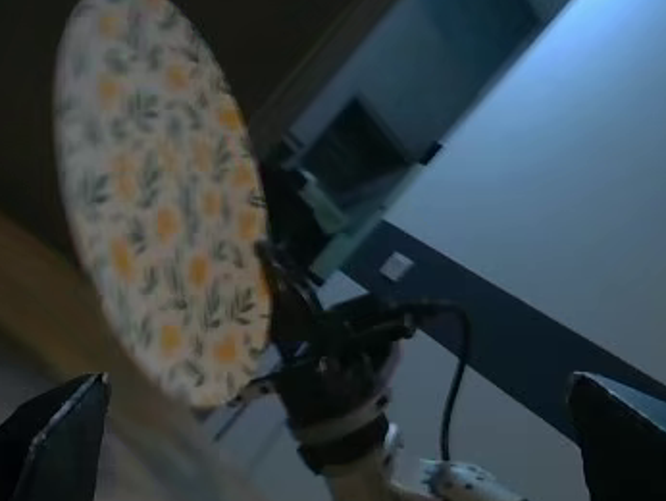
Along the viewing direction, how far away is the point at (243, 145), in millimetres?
475 millimetres
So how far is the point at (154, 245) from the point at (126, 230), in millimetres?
21 millimetres
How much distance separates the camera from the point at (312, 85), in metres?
1.117 metres
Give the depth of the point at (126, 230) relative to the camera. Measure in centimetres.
36.9 centimetres
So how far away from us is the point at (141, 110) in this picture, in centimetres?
39.8 centimetres
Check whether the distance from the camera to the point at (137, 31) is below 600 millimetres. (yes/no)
yes
